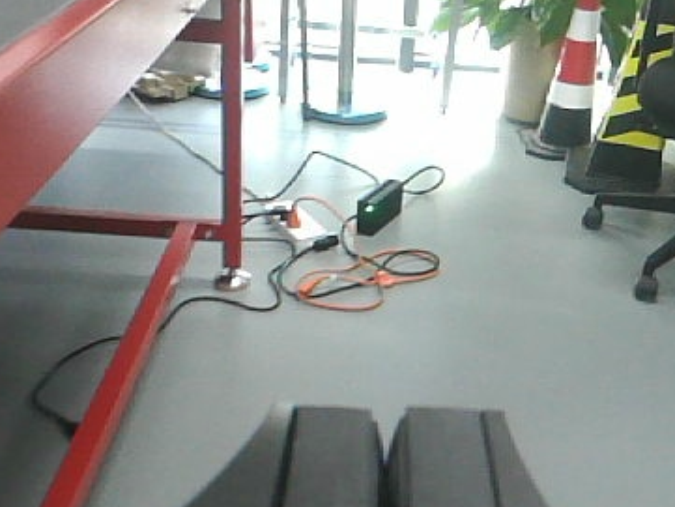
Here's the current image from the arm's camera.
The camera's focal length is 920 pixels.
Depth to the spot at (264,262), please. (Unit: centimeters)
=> 206.0 centimeters
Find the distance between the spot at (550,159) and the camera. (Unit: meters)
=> 2.811 meters
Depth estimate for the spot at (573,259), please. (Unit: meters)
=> 2.195 meters
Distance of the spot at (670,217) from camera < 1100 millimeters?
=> no
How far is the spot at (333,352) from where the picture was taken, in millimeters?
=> 1749 millimeters
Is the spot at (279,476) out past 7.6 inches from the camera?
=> no
